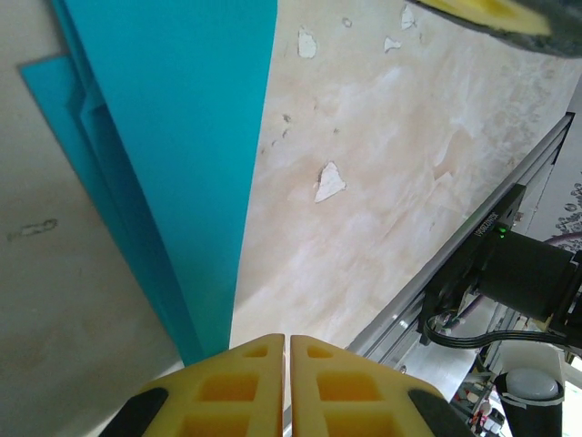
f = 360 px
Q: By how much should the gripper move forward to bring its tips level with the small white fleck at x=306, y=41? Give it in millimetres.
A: 26mm
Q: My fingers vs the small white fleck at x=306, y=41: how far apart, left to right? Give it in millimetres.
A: Right by 4mm
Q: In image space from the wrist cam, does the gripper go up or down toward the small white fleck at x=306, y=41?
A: Up
